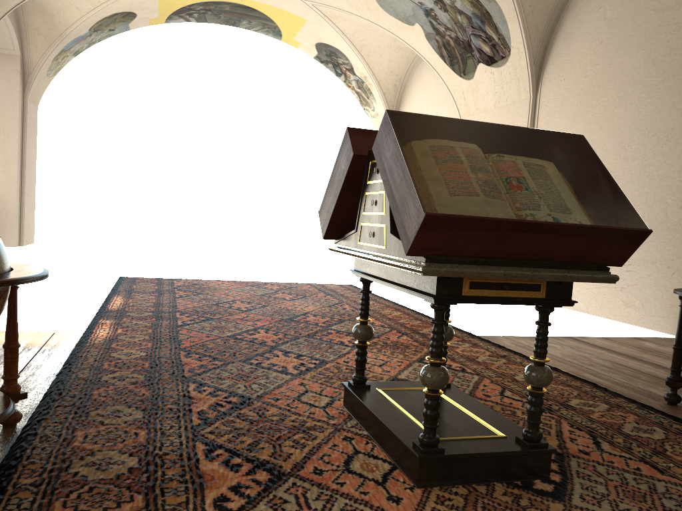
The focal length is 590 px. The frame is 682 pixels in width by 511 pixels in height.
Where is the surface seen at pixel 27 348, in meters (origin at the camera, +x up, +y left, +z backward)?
(-0.75, 2.89, -5.44)

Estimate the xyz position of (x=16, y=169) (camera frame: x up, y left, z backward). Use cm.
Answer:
(271, 896, -1630)

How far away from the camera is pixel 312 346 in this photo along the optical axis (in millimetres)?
6234

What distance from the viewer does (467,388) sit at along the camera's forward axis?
4995 millimetres

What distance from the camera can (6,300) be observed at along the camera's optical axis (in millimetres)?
3182

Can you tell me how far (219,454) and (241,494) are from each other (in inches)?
19.7

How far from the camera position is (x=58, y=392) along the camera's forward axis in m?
4.16

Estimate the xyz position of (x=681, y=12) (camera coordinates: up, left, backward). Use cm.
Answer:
(385, -513, -891)

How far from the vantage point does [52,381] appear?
4407 millimetres

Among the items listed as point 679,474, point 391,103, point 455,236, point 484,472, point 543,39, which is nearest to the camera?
point 455,236

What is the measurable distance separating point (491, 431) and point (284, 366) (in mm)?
2318

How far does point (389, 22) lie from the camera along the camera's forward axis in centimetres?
1518

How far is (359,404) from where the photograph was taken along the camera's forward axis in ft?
12.9

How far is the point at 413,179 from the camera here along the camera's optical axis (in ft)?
9.05

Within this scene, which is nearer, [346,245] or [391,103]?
[346,245]

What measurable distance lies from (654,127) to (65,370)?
901cm

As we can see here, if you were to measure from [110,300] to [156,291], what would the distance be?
118cm

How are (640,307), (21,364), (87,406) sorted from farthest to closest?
1. (640,307)
2. (21,364)
3. (87,406)

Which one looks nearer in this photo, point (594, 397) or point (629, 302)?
point (594, 397)

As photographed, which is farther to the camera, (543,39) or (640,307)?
(543,39)

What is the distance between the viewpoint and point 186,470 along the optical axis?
3.06 m

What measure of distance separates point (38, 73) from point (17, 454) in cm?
1644

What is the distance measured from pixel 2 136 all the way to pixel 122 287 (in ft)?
30.8
